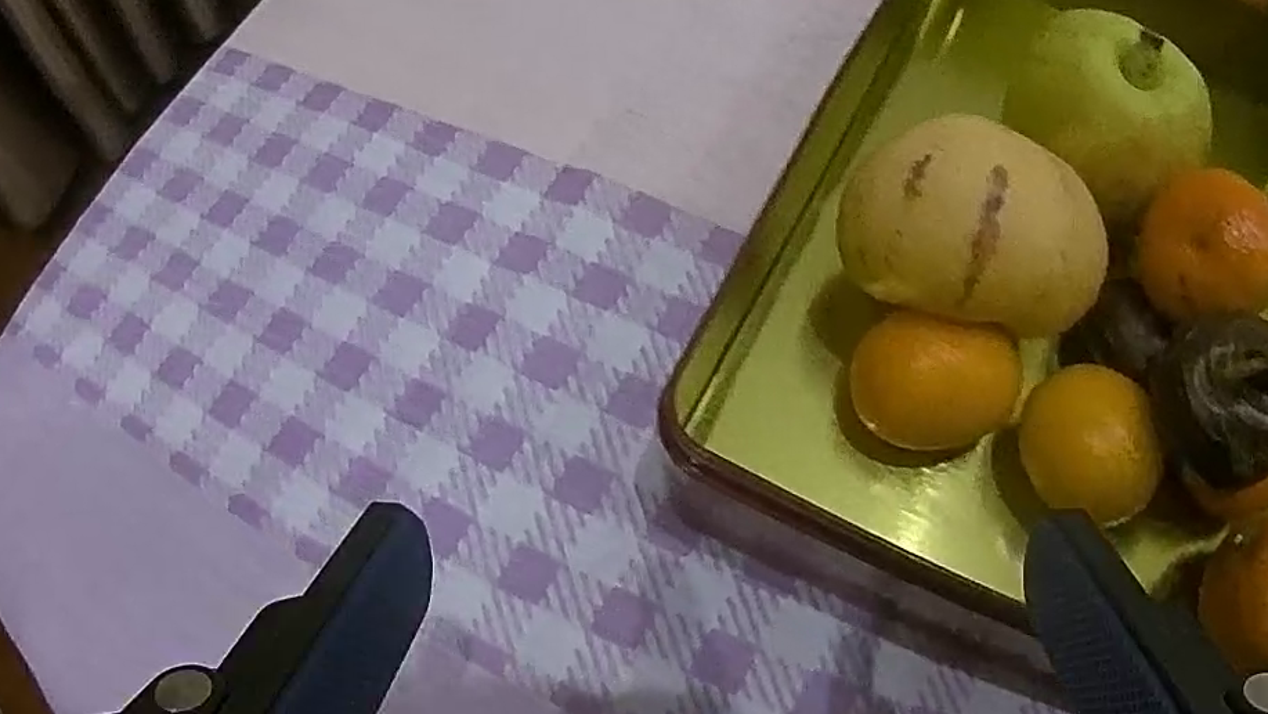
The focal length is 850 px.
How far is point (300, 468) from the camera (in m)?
0.203
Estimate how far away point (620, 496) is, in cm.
20.4
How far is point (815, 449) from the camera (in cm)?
21.0
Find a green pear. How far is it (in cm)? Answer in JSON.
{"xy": [1108, 96], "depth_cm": 20.1}
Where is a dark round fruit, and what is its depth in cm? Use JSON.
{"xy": [1231, 383], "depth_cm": 16.3}
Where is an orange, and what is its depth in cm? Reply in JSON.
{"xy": [1216, 240], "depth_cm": 18.3}
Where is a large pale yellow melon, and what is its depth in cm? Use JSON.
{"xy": [963, 222], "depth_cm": 17.5}
